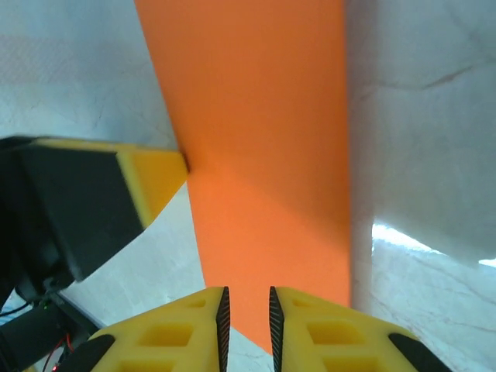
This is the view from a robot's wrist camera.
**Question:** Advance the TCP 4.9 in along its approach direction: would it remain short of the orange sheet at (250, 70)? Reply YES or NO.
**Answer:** NO

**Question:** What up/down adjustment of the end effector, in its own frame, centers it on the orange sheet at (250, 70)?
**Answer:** up by 2.4 in

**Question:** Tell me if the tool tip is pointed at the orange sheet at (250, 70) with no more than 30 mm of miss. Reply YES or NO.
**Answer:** NO

